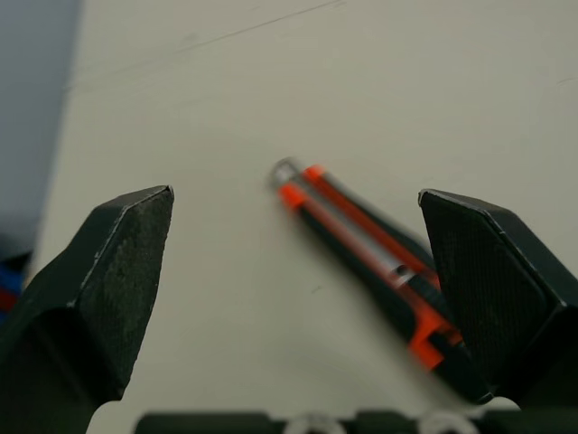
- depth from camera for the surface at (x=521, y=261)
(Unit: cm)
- Roughly 6.1 cm from the viewpoint.
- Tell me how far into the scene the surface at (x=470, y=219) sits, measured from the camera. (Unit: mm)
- Depth: 75 mm.
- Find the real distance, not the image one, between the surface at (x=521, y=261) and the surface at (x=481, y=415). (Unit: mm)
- It comes to 26 mm.
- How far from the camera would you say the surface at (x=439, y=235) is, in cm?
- About 9.1 cm from the camera.
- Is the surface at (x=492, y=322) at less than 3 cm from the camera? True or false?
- False.
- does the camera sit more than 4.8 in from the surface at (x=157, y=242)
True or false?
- False.
